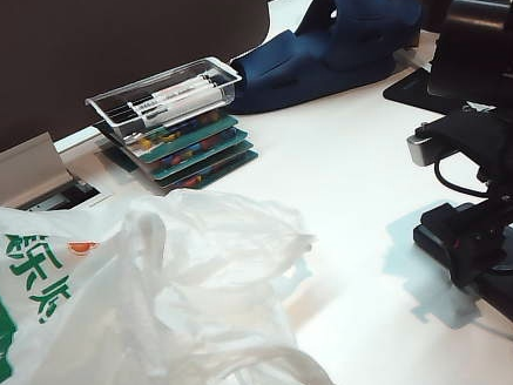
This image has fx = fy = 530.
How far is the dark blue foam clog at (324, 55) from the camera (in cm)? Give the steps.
Physical size ≈ 13.0 cm
Opposite edges: (310, 6), (334, 91)
Size in pixels = √((334 - 310)² + (91 - 6)²) = 88 px
Distance from the camera = focal length · physical size / size in pixels = 530 · 13.0 / 88 = 78.3 cm
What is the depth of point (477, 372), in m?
0.386
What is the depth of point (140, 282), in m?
0.268
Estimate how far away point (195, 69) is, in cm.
69.2
